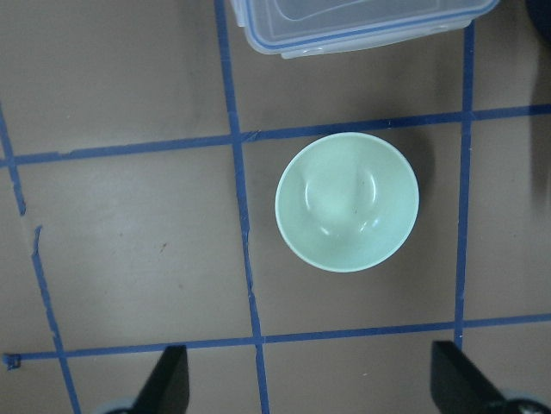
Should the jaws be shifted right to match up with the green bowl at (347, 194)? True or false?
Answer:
True
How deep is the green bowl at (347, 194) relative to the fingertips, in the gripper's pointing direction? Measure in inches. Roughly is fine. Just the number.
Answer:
11
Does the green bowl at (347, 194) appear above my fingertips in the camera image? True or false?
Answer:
True
